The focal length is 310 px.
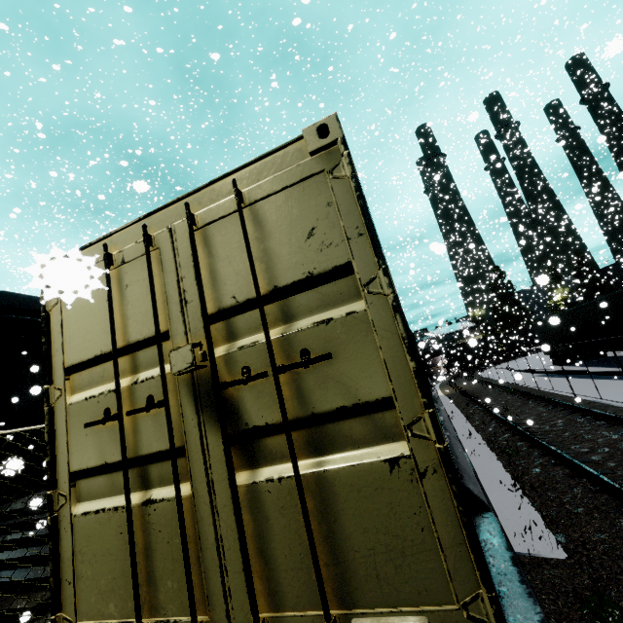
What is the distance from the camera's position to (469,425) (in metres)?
12.2

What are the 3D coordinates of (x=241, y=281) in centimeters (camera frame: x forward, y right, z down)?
(188, -42, -18)

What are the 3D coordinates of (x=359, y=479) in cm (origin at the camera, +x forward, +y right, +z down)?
(148, 23, 80)

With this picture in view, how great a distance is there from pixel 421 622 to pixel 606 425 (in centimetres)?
996

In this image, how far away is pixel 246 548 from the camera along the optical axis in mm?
1558

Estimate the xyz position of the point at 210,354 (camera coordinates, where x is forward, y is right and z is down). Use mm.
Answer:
(1793, -580, 249)

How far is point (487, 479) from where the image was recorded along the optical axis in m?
6.71

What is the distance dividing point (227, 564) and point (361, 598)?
70cm

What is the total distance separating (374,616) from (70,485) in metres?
2.02

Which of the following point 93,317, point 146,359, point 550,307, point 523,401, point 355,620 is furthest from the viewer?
point 550,307

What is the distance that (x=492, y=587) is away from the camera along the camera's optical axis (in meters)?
1.21

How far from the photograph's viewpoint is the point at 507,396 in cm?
1609

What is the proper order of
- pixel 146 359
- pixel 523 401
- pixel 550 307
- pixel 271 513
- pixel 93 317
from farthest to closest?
1. pixel 550 307
2. pixel 523 401
3. pixel 93 317
4. pixel 146 359
5. pixel 271 513

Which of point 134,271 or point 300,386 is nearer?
point 300,386

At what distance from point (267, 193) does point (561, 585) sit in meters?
5.18

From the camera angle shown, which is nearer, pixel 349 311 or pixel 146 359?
pixel 349 311

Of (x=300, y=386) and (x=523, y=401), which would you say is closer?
(x=300, y=386)

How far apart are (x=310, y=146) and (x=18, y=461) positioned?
4.21 metres

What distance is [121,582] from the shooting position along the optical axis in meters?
1.83

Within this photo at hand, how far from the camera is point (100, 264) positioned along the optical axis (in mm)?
2299

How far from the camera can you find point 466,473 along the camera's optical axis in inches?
114

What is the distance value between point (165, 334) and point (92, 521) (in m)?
1.26

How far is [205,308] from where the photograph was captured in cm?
187
